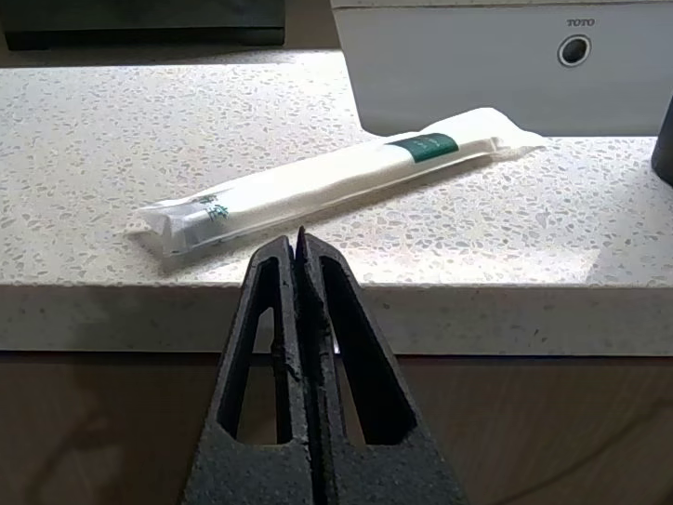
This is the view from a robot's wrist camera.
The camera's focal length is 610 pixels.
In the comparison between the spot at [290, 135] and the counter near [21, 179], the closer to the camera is the counter near [21, 179].
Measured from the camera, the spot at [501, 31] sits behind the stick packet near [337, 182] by 33 centimeters.
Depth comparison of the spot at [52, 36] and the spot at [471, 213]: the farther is the spot at [52, 36].
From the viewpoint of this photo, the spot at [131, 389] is 28 centimeters away.
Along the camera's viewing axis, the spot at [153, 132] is 34 centimeters out.
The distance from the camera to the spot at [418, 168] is 30 centimeters.
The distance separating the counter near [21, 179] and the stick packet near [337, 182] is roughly 16 centimeters.
